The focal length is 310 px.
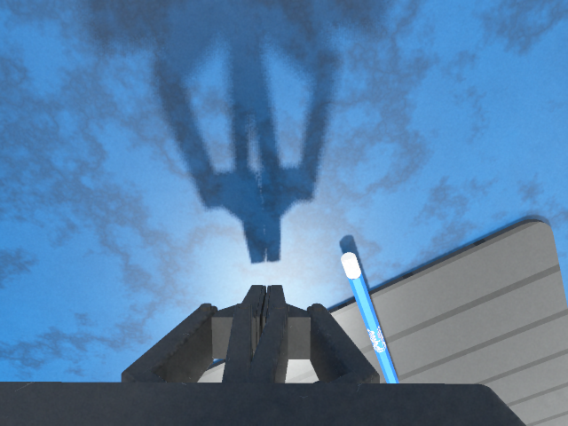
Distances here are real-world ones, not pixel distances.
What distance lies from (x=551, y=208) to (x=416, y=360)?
0.12 metres

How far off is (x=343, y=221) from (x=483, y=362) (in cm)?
15.7

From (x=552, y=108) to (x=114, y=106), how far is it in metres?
0.19

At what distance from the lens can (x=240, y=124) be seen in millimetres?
134

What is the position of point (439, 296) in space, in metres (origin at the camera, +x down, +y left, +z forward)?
(0.049, -0.092, 0.185)

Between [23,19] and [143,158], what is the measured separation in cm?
6.1

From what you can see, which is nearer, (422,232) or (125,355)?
(422,232)

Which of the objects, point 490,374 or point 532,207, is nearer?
point 532,207

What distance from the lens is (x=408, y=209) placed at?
159 millimetres

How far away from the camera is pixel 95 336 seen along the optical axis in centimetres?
18.8

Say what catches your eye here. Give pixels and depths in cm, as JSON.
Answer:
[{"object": "pencil", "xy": [368, 315], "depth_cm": 17.8}]

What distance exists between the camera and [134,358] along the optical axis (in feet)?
0.65

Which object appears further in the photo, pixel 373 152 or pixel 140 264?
pixel 140 264

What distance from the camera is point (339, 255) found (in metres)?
0.17

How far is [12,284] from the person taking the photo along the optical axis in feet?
0.55

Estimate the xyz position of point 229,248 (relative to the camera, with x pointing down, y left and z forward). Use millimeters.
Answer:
(18, 29, 164)

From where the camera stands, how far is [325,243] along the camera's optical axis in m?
0.17

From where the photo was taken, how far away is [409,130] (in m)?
0.14
